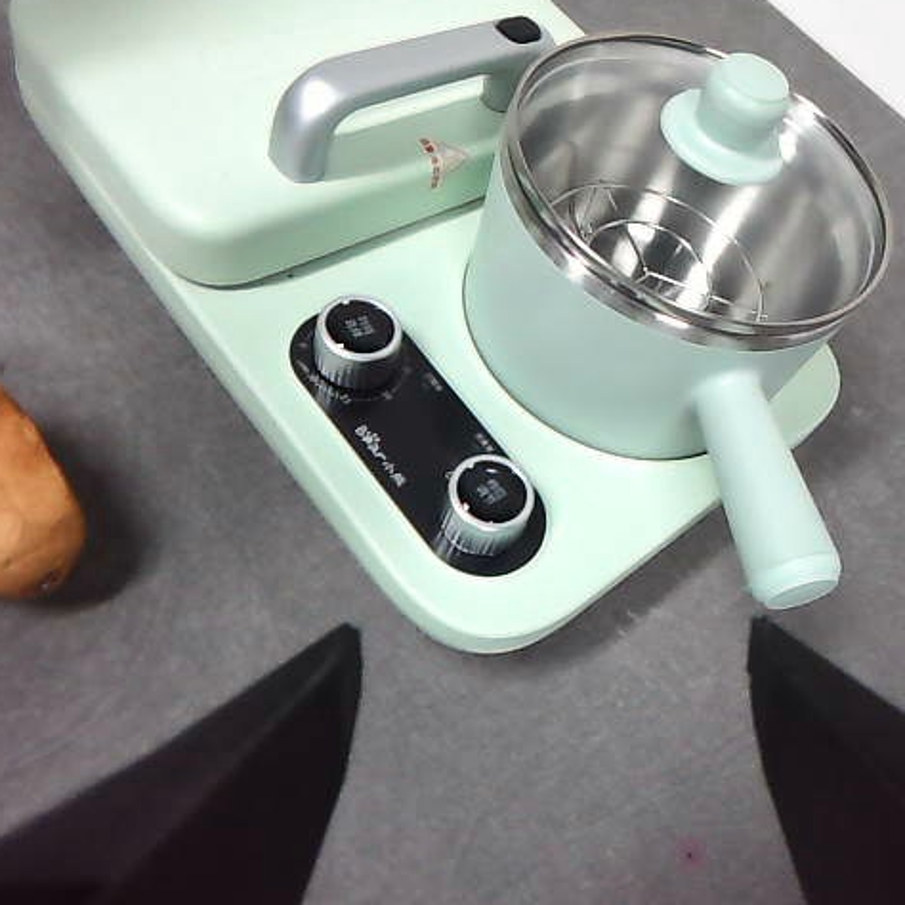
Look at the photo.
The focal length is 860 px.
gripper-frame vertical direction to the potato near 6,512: down
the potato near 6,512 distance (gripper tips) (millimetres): 252
